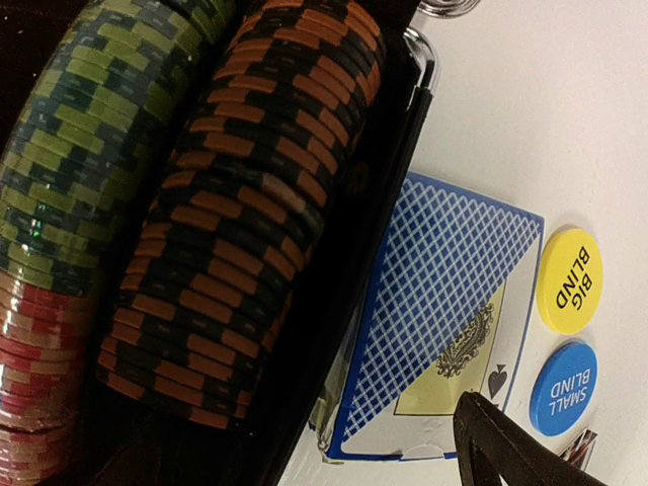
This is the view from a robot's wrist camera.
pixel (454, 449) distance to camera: 9.9 cm
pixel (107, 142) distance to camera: 6.0 cm
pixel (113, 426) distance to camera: 8.0 cm
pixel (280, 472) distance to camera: 7.5 cm
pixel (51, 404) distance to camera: 6.0 cm
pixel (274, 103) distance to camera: 6.3 cm
